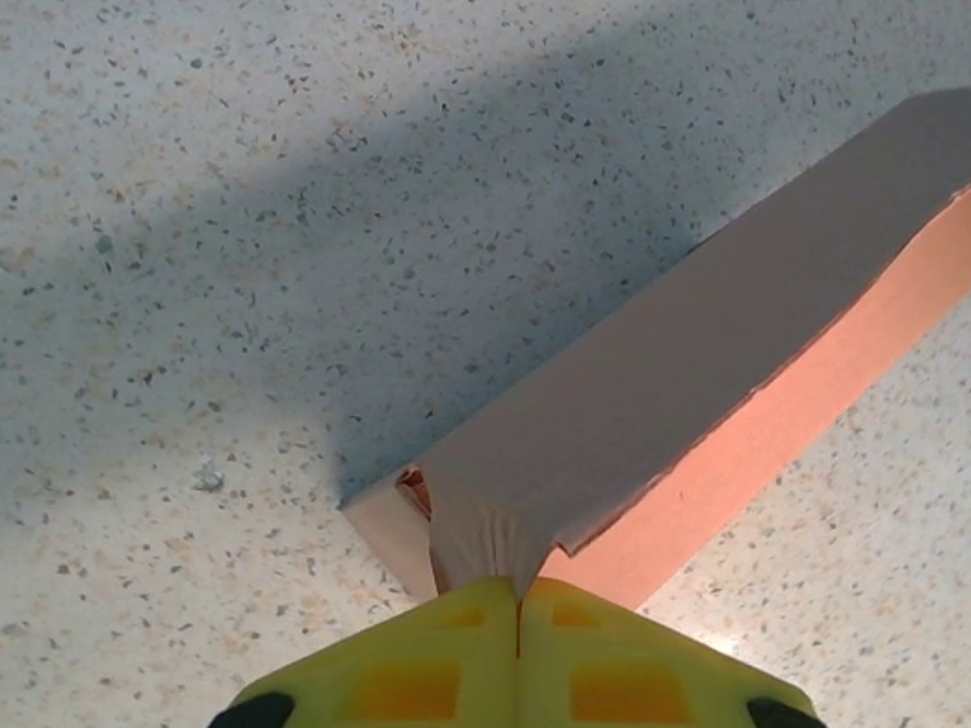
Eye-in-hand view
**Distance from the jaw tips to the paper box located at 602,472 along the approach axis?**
Approximately 0.7 inches.

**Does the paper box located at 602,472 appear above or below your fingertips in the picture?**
Above.

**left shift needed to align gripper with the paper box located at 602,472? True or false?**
False.

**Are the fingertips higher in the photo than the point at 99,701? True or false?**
True.

